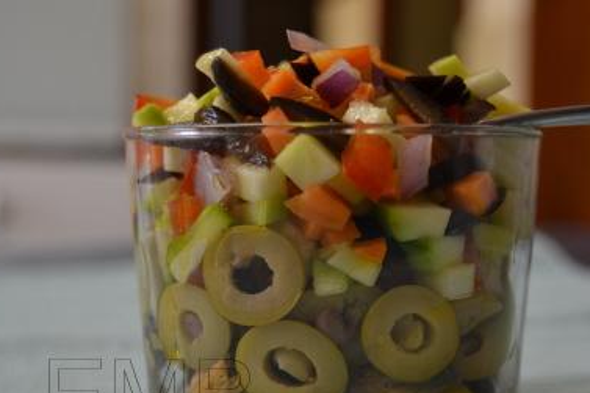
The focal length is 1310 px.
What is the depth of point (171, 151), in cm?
25.4
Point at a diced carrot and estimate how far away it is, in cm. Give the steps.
Position in the image: (320, 207)
Opposite edges: (291, 198), (348, 218)
Size in pixels = √((348 − 291)² + (218 − 198)²) = 60 px
Real size ≈ 1.1 cm
Depth = focal length × real size ÷ size in pixels = 1310 × 1.1 ÷ 60 = 24.0 cm
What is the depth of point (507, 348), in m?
0.267
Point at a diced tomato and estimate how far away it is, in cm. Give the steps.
Position in the image: (371, 166)
Opposite edges: (356, 135), (385, 196)
Size in pixels = √((385 − 356)² + (196 − 135)²) = 68 px
Real size ≈ 1.2 cm
Depth = focal length × real size ÷ size in pixels = 1310 × 1.2 ÷ 68 = 23.1 cm
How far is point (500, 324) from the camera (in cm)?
26.2
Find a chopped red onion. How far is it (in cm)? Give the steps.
Position in the image: (413, 165)
Opposite edges: (409, 198), (421, 135)
Size in pixels = √((421 − 409)² + (198 − 135)²) = 64 px
Real size ≈ 1.2 cm
Depth = focal length × real size ÷ size in pixels = 1310 × 1.2 ÷ 64 = 24.6 cm
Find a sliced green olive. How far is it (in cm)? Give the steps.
Position in the image: (291, 367)
Opposite edges: (237, 349), (345, 385)
Size in pixels = √((345 − 237)² + (385 − 349)²) = 114 px
Real size ≈ 2.1 cm
Depth = focal length × real size ÷ size in pixels = 1310 × 2.1 ÷ 114 = 24.1 cm
